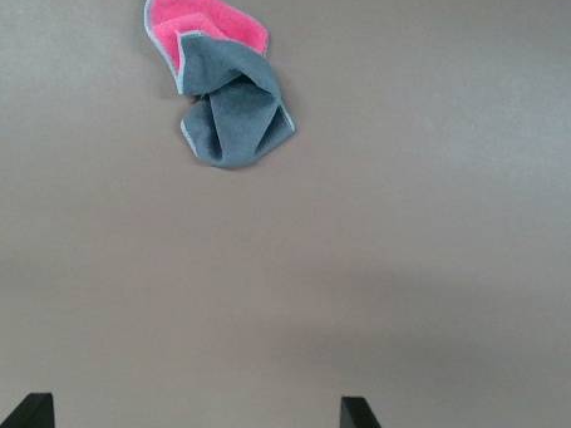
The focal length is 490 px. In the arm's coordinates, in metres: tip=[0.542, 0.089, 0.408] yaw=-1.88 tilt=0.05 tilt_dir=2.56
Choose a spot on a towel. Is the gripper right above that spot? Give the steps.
Towel: pixel (212, 45)
Where the gripper would land: (225, 223)
Error right in the image ~ -0.007 m
Error up in the image ~ 0.184 m
Image right, in the arm's axes = (cos(yaw), sin(yaw)) = (cos(-1.88), sin(-1.88)) = (-0.304, -0.953)
Image up, in the arm's axes = (-sin(yaw), cos(yaw)) = (0.953, -0.304)
Move = error right * image right + error up * image up = -0.007 * (-0.304, -0.953) + 0.184 * (0.953, -0.304) = (0.177, -0.049) m
Goal = tip + move = (0.542, 0.089) + (0.177, -0.049) = (0.719, 0.040) m
Length of the move = sqrt(0.177**2 + (-0.049)**2) = 0.184 m
Lined up (within 0.02 m)? 0.184 >= 0.02, so no
